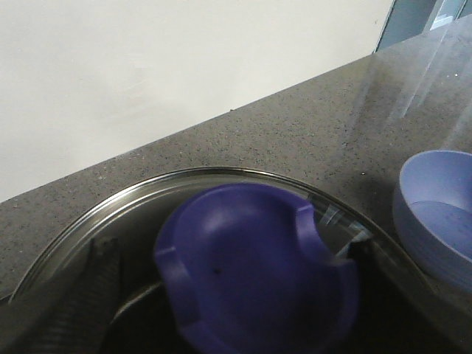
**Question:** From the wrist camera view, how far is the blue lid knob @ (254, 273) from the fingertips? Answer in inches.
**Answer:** 0.3

